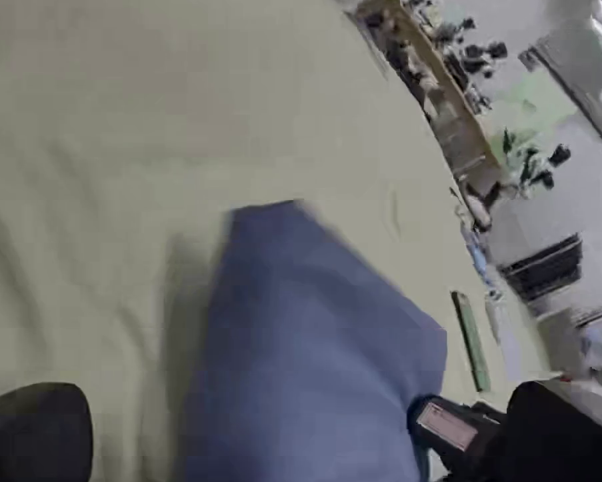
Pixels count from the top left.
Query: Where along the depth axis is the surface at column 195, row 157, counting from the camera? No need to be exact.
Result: Approx. 217 millimeters
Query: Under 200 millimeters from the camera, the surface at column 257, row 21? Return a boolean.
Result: False
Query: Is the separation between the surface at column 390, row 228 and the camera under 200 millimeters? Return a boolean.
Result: False
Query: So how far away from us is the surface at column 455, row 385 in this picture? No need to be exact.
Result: Approx. 428 millimeters
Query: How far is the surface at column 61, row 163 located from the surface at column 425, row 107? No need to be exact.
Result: Approx. 4709 millimeters
